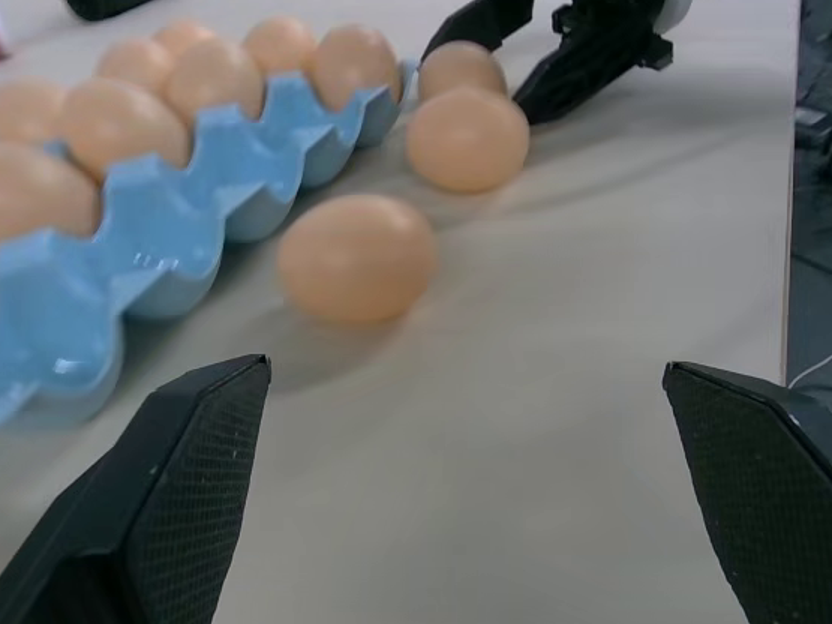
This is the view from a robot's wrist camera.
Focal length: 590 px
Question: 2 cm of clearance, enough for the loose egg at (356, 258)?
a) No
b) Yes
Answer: a) No

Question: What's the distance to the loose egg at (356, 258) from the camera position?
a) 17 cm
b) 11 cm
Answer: a) 17 cm

